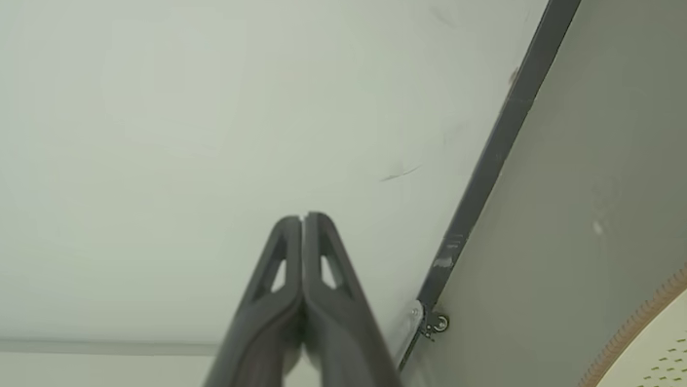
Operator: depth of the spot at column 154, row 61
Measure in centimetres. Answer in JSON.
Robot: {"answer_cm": 63.7}
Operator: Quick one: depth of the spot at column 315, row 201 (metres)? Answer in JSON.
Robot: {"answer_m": 0.822}
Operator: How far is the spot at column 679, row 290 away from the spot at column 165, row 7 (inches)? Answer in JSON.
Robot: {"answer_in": 23.8}
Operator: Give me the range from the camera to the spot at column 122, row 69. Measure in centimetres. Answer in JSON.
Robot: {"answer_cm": 63.5}
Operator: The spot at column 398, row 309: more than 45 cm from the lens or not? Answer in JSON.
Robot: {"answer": true}
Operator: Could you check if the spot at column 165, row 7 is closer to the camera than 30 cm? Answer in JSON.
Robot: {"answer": false}
